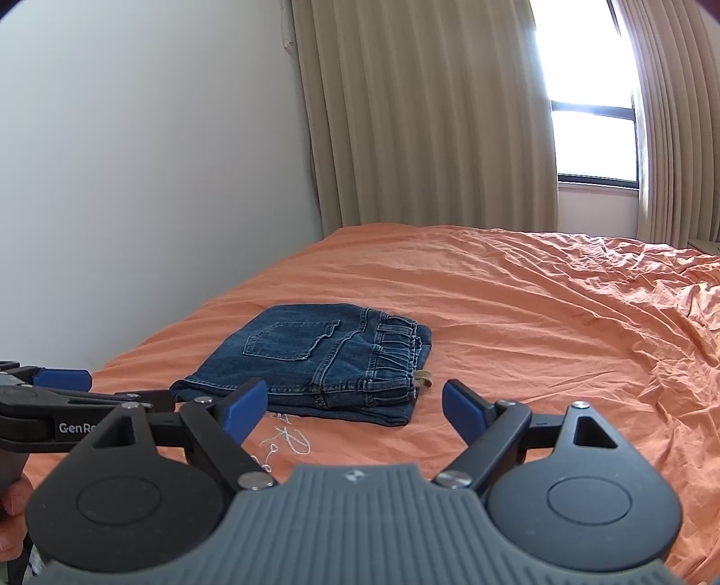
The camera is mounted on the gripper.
camera depth of the surface at 324,146	188.5 centimetres
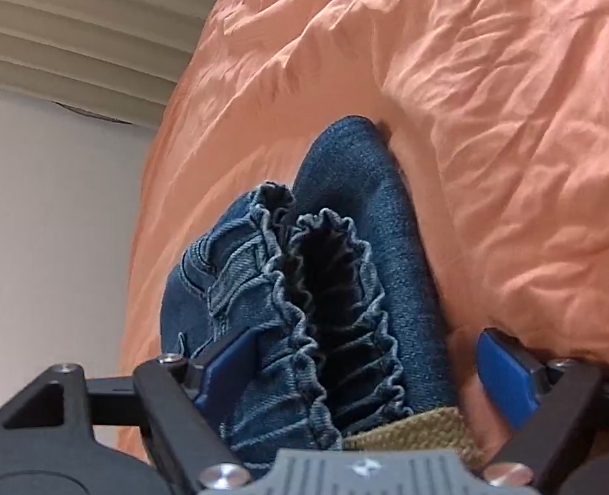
camera depth of the surface at 122,147	184.5 centimetres
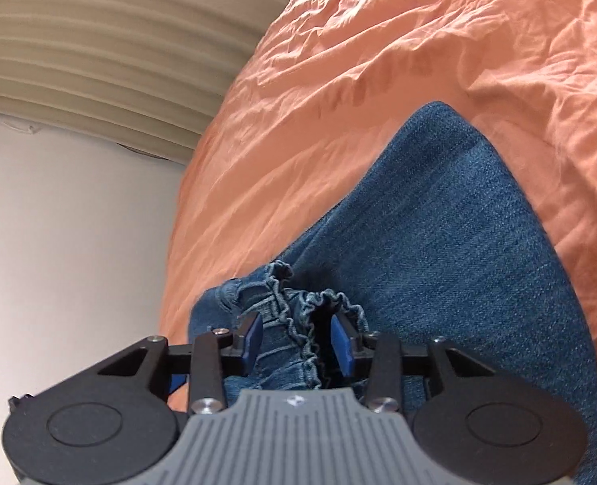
camera depth of the surface at 456,72	15.2 centimetres
